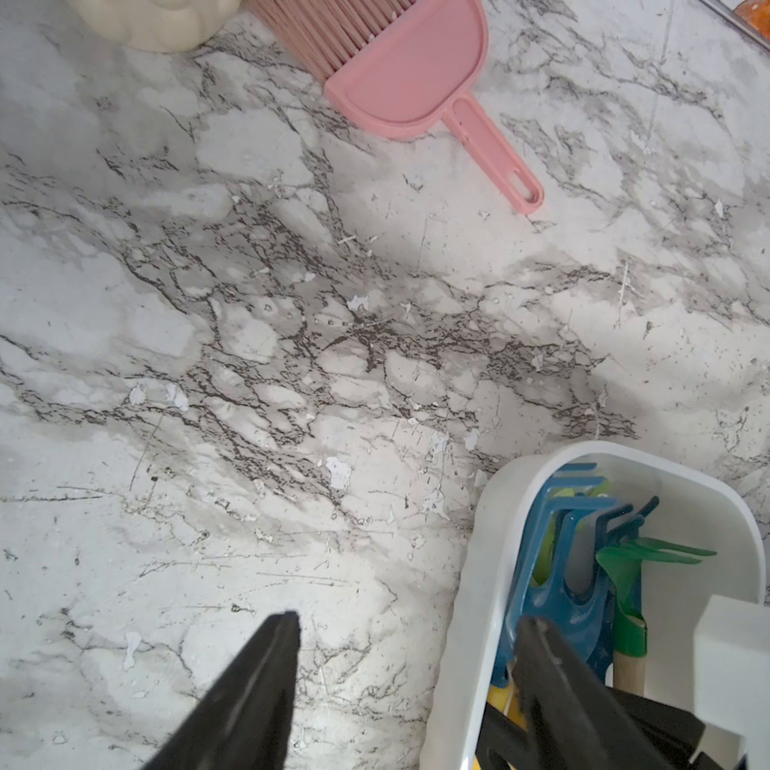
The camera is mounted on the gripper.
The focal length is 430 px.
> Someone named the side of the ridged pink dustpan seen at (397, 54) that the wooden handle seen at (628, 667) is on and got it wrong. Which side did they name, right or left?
left
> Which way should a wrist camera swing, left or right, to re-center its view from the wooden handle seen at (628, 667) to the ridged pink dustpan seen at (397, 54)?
left
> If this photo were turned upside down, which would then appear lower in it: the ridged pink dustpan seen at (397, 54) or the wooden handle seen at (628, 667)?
the ridged pink dustpan
